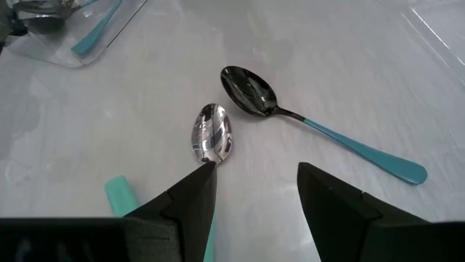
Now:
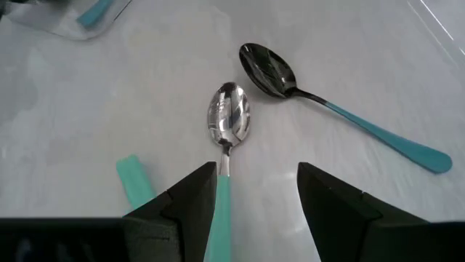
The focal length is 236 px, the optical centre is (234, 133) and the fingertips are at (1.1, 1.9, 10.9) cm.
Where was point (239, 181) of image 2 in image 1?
[222, 199]
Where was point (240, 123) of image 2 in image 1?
[221, 143]
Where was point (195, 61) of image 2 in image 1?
[181, 84]
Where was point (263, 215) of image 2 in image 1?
[246, 230]
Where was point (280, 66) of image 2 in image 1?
[259, 86]
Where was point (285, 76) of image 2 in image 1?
[264, 95]
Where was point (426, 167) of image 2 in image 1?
[402, 178]
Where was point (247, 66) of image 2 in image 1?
[227, 87]
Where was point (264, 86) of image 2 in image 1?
[245, 105]
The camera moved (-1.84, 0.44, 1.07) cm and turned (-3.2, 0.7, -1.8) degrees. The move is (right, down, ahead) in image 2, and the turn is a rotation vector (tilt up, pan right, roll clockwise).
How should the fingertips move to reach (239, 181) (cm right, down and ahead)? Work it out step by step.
Same point in image 1: (222, 199)
Lens distortion: small
Without the rotation = (222, 199) rotated by (3.2, -0.7, 1.8) degrees = (217, 185)
Parallax in x = 217 - 239 = -22 px
Pixels from centre = 217 - 234 = -17 px
Depth = (focal length * move right - pixels from centre * move ahead) / parallax = (236 * (-1.84) - (-17) * 1.07) / (-22) = (-434.24 - (-18.19)) / (-22) = -416.05 / (-22) = 18.9 cm
Right of the camera = (x - centre x) * depth / focal length = (239 - 234) * 18.9 / 236 = 0.4 cm
Down from the camera = (y - centre y) * depth / focal length = (181 - 133) * 18.9 / 236 = 3.8 cm
Offset = (right, down, depth) - fingertips = (0.4, 3.8, 18.9) - (1.1, 1.9, 10.9) = (-0.7, 1.9, 8.0) cm
Between the fingers? no
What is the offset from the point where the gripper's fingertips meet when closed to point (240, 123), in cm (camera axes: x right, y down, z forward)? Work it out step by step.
Same point in image 1: (221, 143)
Lens distortion: small
Without the rotation = (221, 143) rotated by (3.2, -0.7, 1.8) degrees = (218, 129)
Parallax in x = 218 - 240 = -22 px
Pixels from centre = 218 - 234 = -16 px
Depth = (focal length * move right - pixels from centre * move ahead) / parallax = (236 * (-1.84) - (-16) * 1.07) / (-22) = (-434.24 - (-17.12)) / (-22) = -417.12 / (-22) = 19.0 cm
Right of the camera = (x - centre x) * depth / focal length = (240 - 234) * 19.0 / 236 = 0.5 cm
Down from the camera = (y - centre y) * depth / focal length = (123 - 133) * 19.0 / 236 = -0.8 cm
Offset = (right, down, depth) - fingertips = (0.5, -0.8, 19.0) - (1.1, 1.9, 10.9) = (-0.6, -2.7, 8.1) cm
Between the fingers? no
